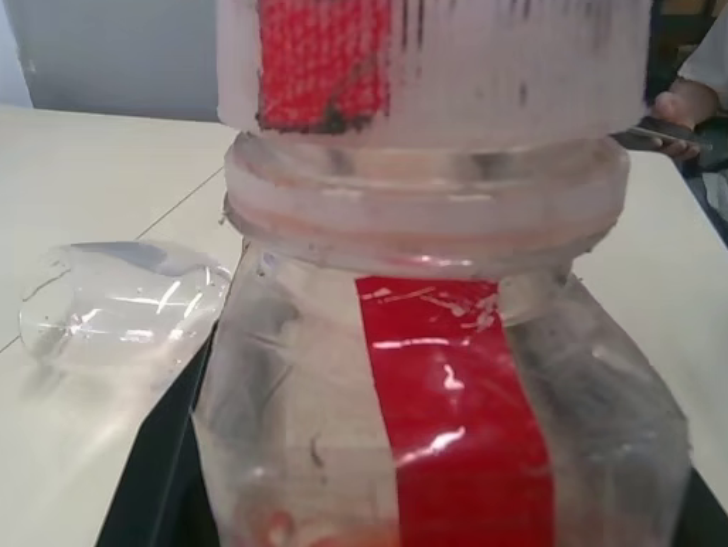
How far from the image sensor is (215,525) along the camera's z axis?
6.2cm

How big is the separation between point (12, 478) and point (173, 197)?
273 mm

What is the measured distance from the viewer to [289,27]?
0.219 ft

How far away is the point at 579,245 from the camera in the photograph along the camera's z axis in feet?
0.233

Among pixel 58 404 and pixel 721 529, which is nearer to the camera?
pixel 721 529

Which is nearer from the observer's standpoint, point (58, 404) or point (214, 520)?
point (214, 520)

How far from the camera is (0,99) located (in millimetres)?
721

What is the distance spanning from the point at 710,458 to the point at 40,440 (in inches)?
11.13

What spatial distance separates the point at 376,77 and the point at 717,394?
0.270 metres

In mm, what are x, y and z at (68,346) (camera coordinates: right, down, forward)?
(-154, 38, 284)

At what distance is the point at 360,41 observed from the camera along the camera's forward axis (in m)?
0.066

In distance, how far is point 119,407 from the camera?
0.253 metres

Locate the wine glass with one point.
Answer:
(122, 316)

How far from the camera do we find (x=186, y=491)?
61mm

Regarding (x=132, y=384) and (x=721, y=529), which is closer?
(x=721, y=529)

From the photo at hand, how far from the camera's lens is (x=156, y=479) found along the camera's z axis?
6.2 centimetres

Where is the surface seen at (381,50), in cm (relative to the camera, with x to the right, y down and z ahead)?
(0.2, -2.7, 6.6)

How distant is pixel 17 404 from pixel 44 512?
0.067 m
